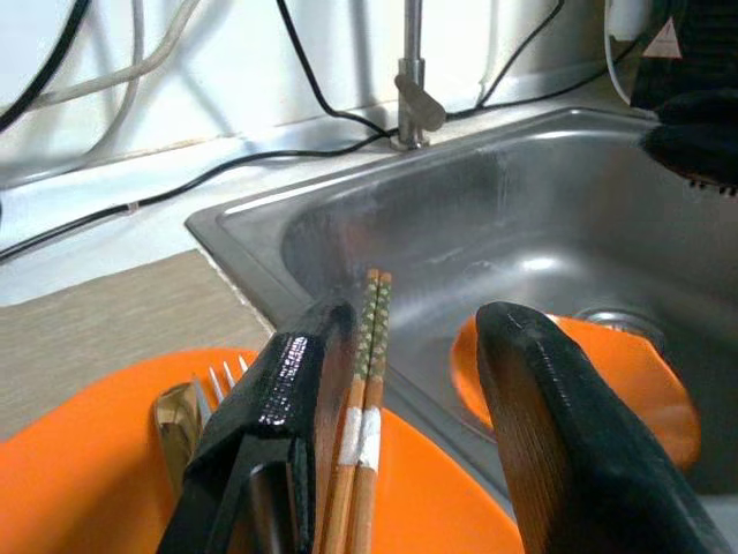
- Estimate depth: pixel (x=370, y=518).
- 15 cm from the camera.
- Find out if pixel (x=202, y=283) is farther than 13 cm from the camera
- Yes
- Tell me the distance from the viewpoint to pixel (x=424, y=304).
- Roughly 53 cm from the viewpoint.
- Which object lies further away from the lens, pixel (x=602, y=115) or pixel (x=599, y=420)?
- Pixel (x=602, y=115) is deeper.
